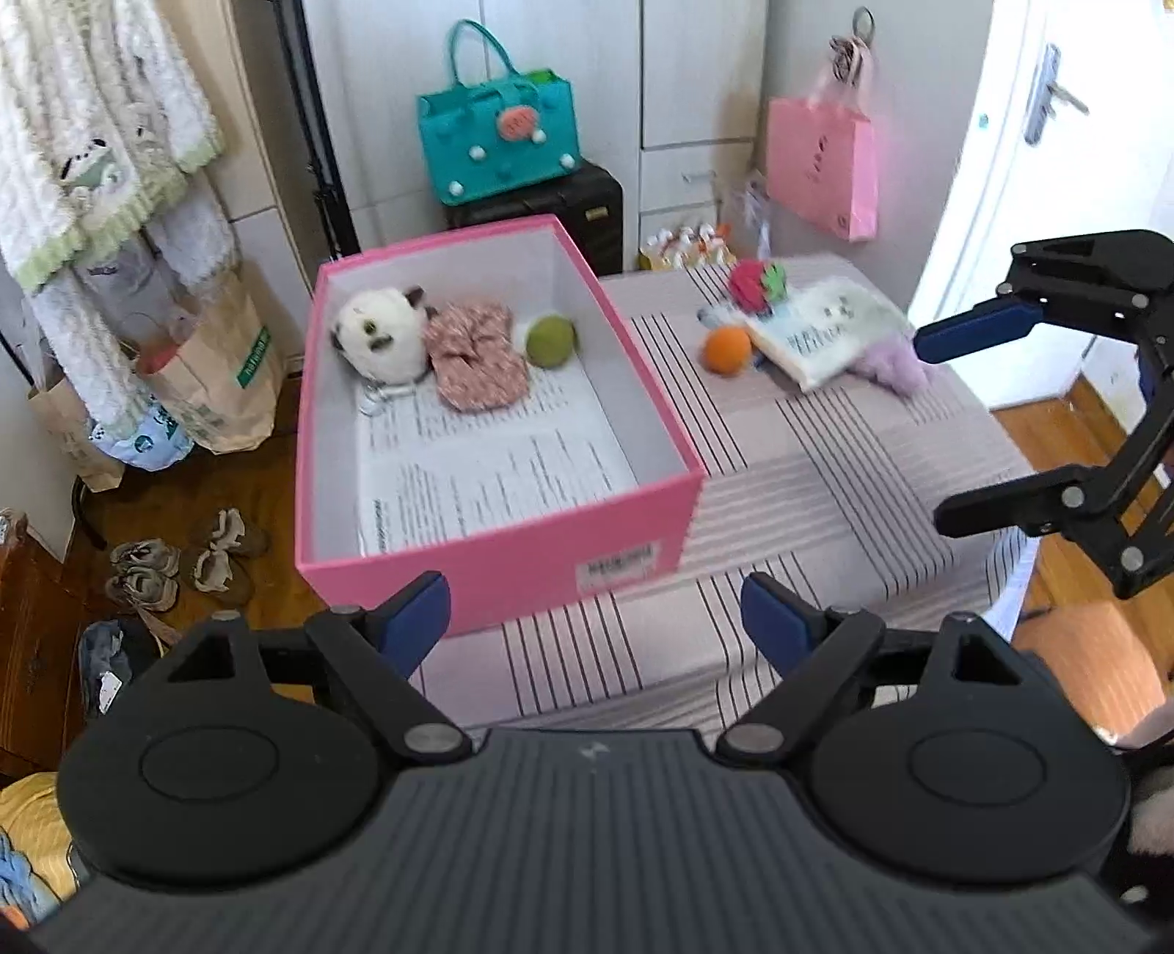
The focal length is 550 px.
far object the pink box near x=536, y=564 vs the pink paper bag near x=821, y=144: The pink paper bag
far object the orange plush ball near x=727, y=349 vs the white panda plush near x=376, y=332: The orange plush ball
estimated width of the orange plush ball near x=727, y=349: 4 cm
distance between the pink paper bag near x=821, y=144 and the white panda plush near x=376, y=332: 101 cm
